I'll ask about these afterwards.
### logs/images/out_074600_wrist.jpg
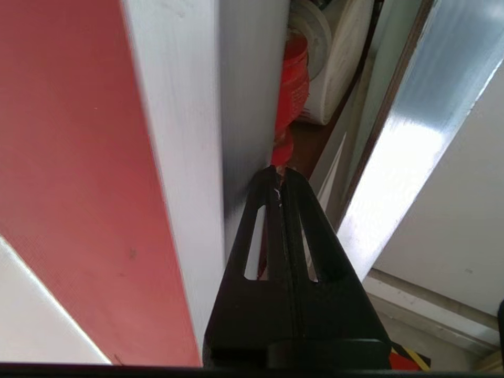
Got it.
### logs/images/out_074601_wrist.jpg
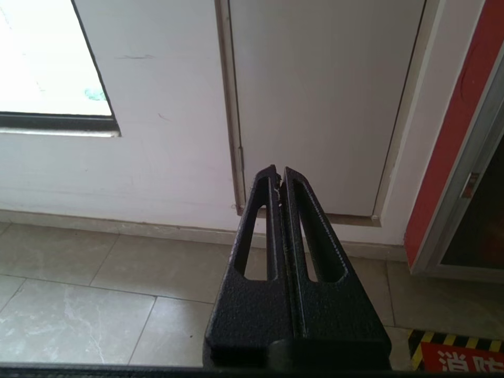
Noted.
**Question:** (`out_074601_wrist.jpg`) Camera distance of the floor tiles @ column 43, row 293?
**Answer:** 135.4 cm.

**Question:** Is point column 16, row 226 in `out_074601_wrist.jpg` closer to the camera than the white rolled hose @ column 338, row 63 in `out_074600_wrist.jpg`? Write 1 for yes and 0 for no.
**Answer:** 0

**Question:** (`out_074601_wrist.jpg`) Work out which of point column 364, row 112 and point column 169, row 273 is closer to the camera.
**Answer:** Point column 364, row 112.

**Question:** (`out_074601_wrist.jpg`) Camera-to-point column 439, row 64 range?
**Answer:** 90.8 cm.

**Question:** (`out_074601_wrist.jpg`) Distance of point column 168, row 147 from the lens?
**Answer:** 122.6 cm.

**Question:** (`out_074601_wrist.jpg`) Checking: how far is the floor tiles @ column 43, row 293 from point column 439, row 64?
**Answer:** 157.8 cm.

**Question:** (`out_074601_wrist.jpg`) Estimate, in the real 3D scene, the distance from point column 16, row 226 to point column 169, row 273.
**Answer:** 84.5 cm.

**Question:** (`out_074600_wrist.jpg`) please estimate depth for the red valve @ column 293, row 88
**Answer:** 31.8 cm.

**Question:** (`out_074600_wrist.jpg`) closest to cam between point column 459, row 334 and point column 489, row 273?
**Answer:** Point column 489, row 273.

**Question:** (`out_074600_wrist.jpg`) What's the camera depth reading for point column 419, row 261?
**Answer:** 115.3 cm.

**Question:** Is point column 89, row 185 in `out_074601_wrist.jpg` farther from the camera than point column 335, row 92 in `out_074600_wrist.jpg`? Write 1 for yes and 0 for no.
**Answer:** 1

